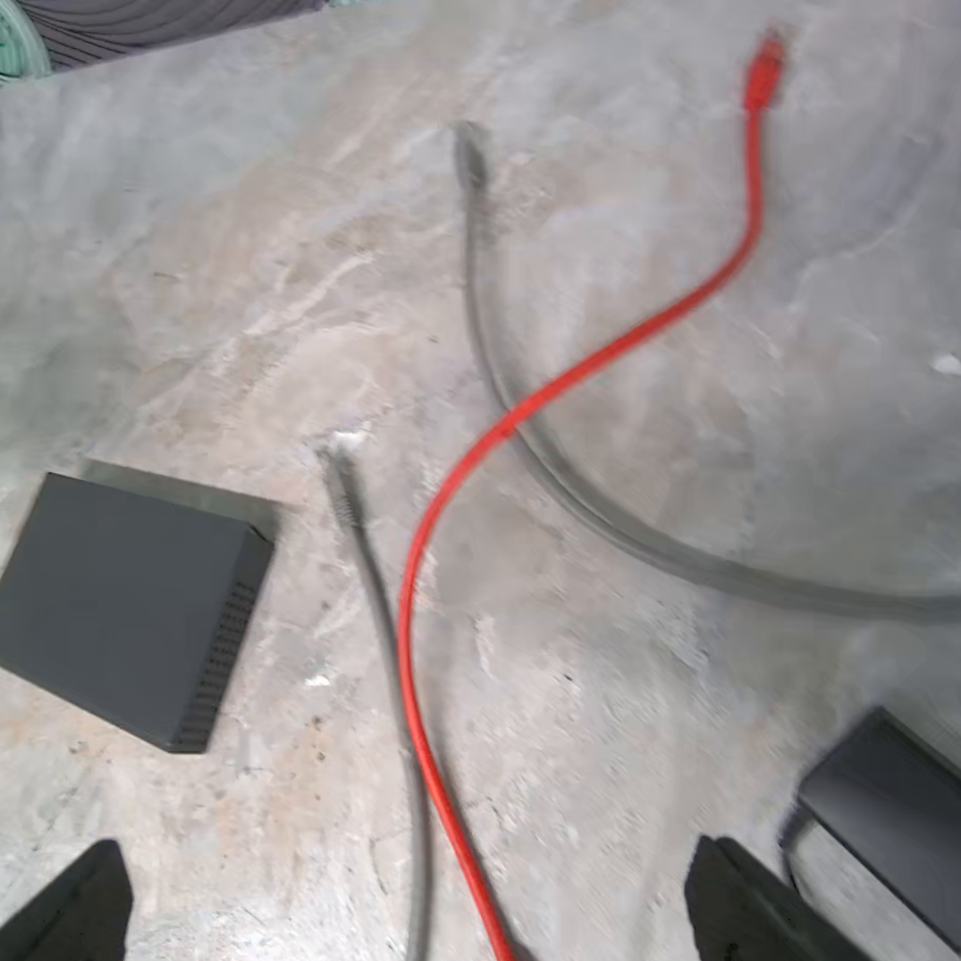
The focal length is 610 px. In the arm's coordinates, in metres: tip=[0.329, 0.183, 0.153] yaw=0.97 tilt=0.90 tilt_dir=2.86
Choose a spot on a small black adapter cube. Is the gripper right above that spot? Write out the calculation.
Small black adapter cube: at (130, 583)
Where the gripper would land: (547, 820)
Error right in the image ~ -0.195 m
Error up in the image ~ 0.099 m
Image right, in the arm's axes = (cos(yaw), sin(yaw)) = (cos(0.97), sin(0.97)) = (0.565, 0.825)
Image up, in the arm's axes = (-sin(yaw), cos(yaw)) = (-0.825, 0.565)
Move = error right * image right + error up * image up = -0.195 * (0.565, 0.825) + 0.099 * (-0.825, 0.565) = (-0.192, -0.105) m
Target = tip + move = (0.329, 0.183) + (-0.192, -0.105) = (0.137, 0.078) m
Distance to move = sqrt((-0.192)**2 + (-0.105)**2) = 0.219 m
Lined up (within 0.02 m)? 0.219 >= 0.02, so no
